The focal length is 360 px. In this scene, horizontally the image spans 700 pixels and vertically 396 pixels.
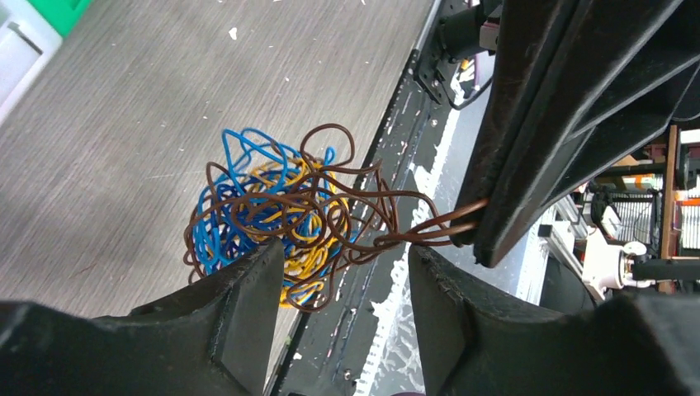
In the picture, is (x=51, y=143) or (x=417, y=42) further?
(x=417, y=42)

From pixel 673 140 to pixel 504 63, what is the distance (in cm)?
348.2

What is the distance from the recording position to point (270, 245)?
131 mm

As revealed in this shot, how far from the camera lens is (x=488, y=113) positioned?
0.09 metres

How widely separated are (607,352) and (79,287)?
29.7cm

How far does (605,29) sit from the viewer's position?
0.242 ft

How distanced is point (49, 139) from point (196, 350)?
0.24m

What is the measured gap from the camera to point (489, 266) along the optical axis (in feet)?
0.31

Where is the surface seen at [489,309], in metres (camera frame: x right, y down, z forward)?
(0.028, 0.022, 0.072)

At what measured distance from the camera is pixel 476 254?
0.308 feet

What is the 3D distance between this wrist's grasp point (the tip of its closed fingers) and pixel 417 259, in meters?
0.04

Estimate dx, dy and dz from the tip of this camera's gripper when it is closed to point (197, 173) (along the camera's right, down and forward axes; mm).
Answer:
(-124, -40, 146)

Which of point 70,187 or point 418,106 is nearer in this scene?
point 70,187

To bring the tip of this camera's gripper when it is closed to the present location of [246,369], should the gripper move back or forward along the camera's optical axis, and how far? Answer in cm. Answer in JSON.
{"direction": "back", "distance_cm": 5.3}

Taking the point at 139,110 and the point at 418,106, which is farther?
the point at 418,106

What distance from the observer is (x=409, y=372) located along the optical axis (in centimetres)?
47.3

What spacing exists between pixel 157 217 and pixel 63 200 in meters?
0.06

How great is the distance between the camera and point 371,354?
0.42 metres

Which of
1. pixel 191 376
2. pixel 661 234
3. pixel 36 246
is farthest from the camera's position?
pixel 661 234

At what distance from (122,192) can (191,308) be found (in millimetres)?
229

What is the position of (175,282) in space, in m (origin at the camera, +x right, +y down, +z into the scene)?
(-0.139, 0.066, 0.283)

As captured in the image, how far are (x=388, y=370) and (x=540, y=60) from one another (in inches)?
17.29

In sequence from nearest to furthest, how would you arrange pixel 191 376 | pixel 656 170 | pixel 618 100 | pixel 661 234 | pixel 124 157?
pixel 191 376
pixel 618 100
pixel 124 157
pixel 661 234
pixel 656 170

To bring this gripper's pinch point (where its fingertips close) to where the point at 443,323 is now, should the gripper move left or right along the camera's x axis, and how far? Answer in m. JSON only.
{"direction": "right", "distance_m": 0.027}

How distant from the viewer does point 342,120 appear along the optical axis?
40.3 cm

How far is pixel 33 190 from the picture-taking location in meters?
0.23

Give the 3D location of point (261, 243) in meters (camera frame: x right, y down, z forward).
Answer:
(-0.033, 0.016, 0.134)
